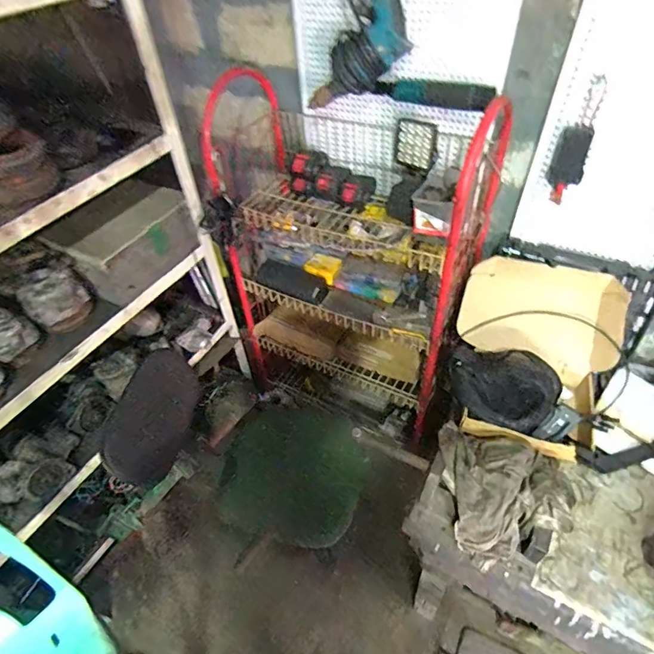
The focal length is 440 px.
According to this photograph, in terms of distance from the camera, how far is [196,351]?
4.633ft

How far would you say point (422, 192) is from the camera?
100.6cm

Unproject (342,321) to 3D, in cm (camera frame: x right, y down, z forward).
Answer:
(4.5, -1.6, 126.1)

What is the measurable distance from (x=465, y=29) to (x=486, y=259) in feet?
1.71

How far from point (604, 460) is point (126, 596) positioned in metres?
1.38

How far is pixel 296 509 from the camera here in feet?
4.84

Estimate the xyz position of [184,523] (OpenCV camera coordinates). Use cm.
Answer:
(-47.4, 65.2, 146.3)

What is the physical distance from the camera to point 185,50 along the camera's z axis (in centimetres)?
127.4

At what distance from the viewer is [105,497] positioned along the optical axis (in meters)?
1.34

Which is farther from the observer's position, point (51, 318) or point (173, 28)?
point (173, 28)

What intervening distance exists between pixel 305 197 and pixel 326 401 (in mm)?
749

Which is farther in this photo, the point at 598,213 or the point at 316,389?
the point at 316,389

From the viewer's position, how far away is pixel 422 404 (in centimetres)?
140.1

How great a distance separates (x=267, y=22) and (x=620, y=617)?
1.53 m

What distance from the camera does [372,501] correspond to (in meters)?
1.43

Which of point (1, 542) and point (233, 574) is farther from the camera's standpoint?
point (233, 574)

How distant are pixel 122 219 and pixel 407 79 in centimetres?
79.5

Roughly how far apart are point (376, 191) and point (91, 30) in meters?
0.83

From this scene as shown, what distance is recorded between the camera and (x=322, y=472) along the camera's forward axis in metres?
1.52

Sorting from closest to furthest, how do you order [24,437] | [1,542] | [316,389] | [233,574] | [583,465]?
[1,542] < [583,465] < [24,437] < [233,574] < [316,389]

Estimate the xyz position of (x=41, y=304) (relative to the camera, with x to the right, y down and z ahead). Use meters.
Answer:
(-0.631, -0.049, 0.977)

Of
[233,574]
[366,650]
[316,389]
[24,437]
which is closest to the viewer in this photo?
[24,437]

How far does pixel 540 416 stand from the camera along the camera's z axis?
0.97 metres
